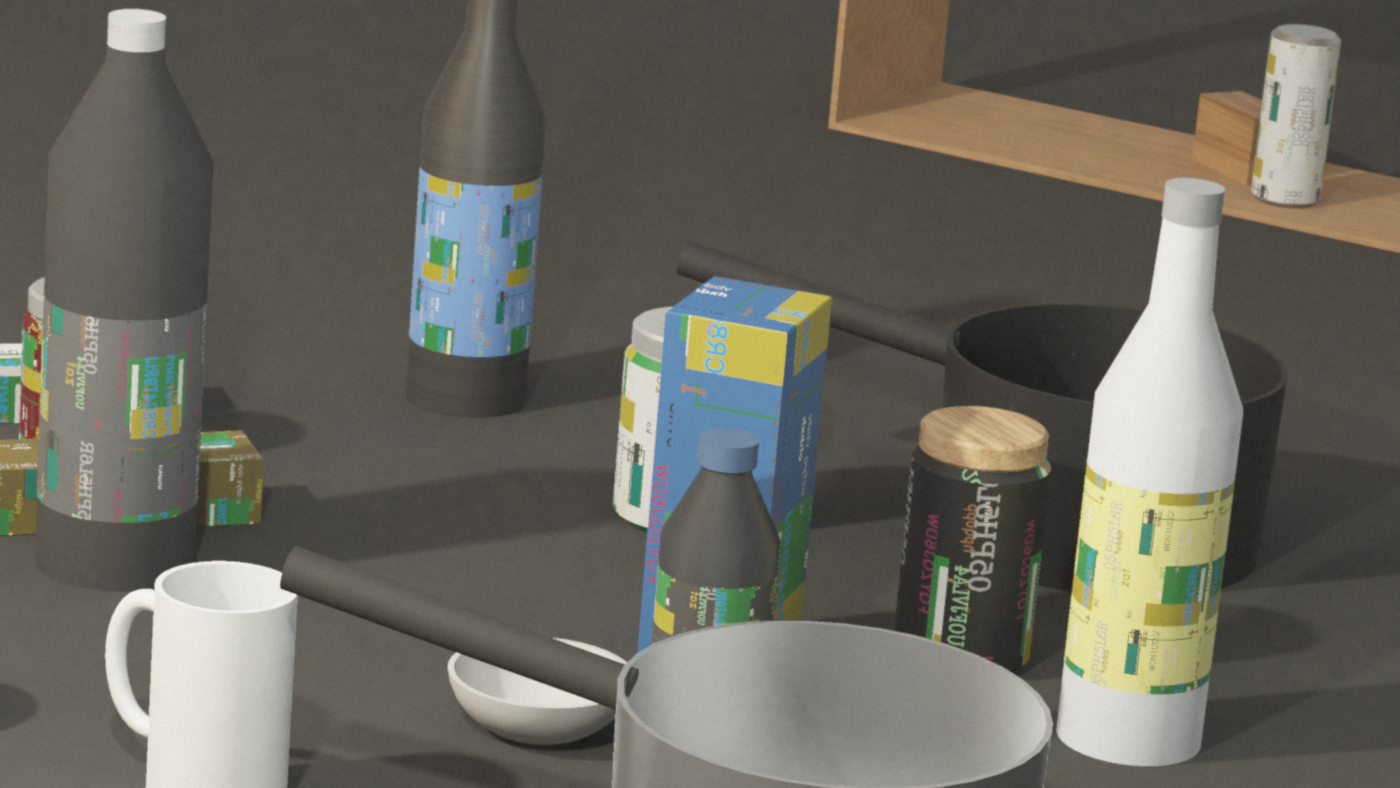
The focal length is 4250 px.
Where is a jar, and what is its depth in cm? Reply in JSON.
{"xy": [975, 532], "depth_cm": 226.0}
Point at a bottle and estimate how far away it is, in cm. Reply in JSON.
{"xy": [1156, 511], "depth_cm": 215.6}
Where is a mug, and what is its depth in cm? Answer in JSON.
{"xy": [212, 676], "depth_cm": 200.5}
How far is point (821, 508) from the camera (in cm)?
253.8
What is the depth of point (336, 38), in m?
3.558
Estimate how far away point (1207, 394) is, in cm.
214.6
